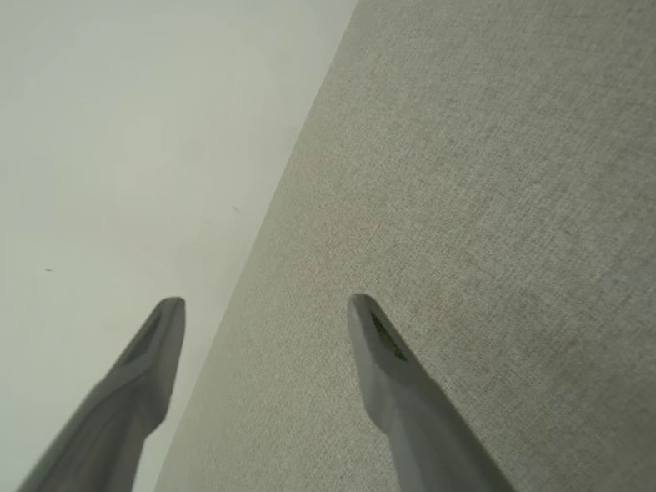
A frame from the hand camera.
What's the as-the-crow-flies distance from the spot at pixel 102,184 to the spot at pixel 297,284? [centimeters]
~43.0 centimeters.
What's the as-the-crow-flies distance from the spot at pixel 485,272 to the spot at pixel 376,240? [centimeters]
~7.5 centimeters.
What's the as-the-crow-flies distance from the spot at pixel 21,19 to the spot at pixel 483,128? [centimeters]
~56.5 centimeters.
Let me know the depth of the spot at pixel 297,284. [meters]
~0.305 meters.
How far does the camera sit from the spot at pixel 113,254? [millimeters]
~625 millimeters.
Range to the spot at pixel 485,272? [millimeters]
~173 millimeters.
